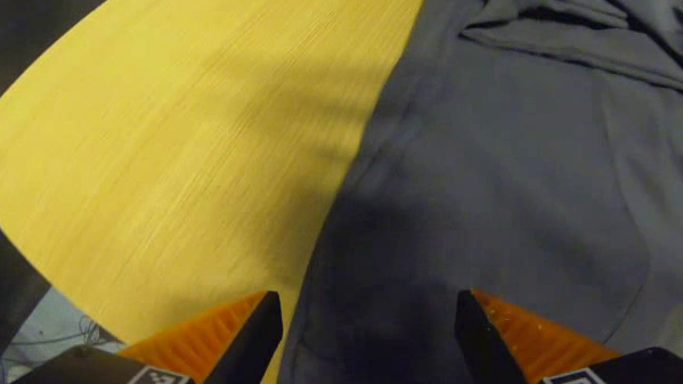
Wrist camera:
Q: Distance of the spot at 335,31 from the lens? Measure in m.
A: 0.264
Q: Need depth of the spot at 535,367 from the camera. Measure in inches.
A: 3.3
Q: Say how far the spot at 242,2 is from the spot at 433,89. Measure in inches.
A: 7.8
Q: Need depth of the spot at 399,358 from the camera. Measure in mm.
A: 165
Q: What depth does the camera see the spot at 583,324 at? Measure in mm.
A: 161
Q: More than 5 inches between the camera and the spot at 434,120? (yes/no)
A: Yes.
